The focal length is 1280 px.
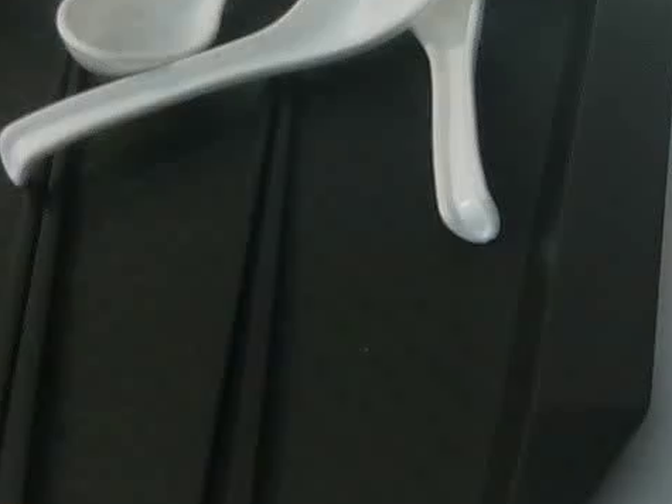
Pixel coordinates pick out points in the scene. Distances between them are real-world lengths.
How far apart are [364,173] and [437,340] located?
7.1cm

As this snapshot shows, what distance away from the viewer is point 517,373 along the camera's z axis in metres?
0.310

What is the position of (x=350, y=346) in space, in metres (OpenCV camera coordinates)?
(0.004, 0.024, 0.330)

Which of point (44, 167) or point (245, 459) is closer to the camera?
point (245, 459)

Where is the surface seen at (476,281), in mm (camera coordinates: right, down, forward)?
(36, 8, 337)

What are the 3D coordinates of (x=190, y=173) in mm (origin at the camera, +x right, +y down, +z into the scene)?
(-41, -23, 386)

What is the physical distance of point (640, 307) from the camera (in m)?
0.294

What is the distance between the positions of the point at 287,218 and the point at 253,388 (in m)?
0.062

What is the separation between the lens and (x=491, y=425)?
0.302m

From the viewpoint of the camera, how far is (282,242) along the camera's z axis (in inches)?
14.11

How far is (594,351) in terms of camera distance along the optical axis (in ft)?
0.939

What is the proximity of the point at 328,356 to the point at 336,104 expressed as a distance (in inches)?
4.10

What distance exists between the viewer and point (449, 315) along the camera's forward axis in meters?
0.331

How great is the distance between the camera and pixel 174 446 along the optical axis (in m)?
0.316

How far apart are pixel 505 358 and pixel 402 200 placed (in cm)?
6.8

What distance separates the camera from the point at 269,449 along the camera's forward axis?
1.023 ft

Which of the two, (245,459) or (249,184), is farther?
(249,184)

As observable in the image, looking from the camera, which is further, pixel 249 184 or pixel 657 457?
pixel 249 184

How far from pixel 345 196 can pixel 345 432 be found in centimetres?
8.5

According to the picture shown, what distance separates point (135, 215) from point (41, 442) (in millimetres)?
77

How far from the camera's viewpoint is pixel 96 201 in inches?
15.13
